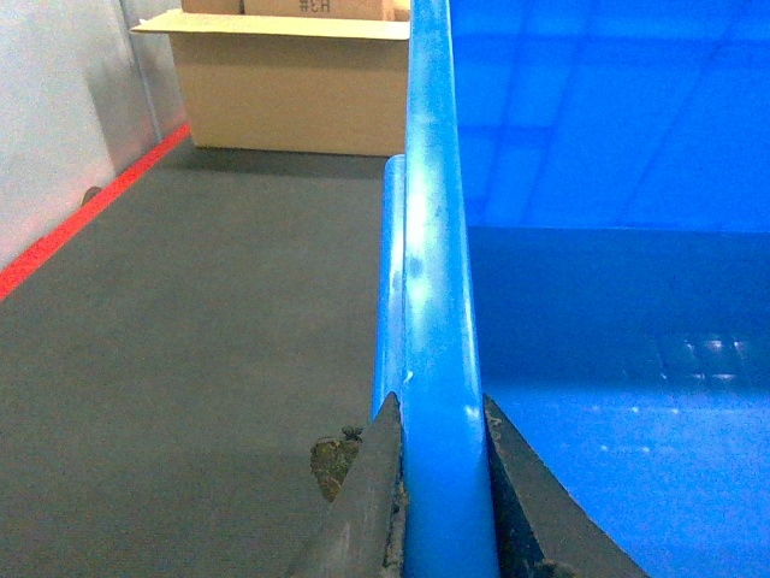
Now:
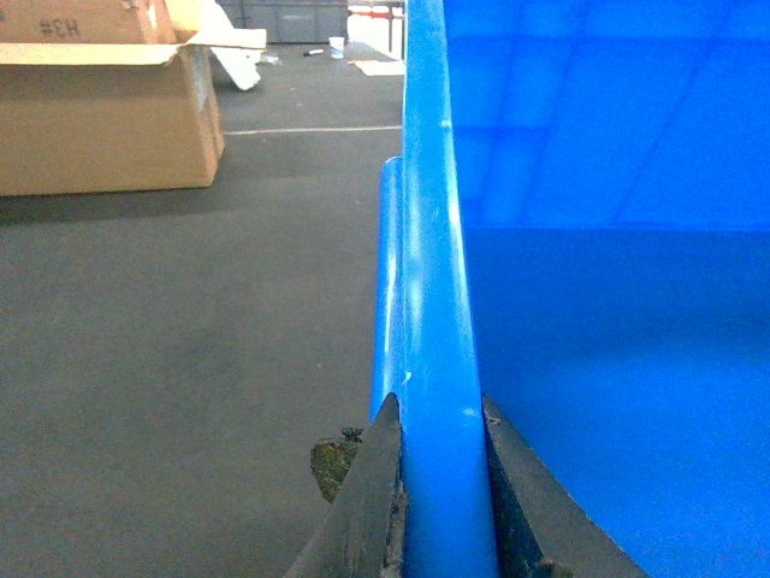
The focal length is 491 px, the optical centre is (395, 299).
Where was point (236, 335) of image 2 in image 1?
hidden
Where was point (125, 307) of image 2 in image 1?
[356, 254]
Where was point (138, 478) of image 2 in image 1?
hidden
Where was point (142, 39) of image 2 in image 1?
[380, 16]
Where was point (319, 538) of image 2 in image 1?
on the gripper
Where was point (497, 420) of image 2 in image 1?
on the gripper
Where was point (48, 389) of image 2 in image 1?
[307, 313]
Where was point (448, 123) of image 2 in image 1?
moved
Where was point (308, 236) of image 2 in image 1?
hidden
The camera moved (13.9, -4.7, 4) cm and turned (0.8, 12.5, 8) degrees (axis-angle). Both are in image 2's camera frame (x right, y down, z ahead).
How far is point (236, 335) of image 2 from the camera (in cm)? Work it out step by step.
Same point in image 1: hidden, so can't triangulate
Depth ≈ 59.8 cm
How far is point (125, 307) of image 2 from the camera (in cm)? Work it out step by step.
Same point in image 1: (356, 254)
Lens distortion: small
With the camera's turn undone = (356, 254) rotated by (-0.8, -12.5, -8) degrees = (239, 273)
Parallax in x = 239 - 125 = 114 px
Pixels from centre = 239 - 395 = -156 px
Depth = (focal length * move right - pixels from centre * move ahead) / parallax = (491 * 13.9 - (-156) * 4) / 114 = (6824.9 - (-624)) / 114 = 7448.9 / 114 = 65.3 cm
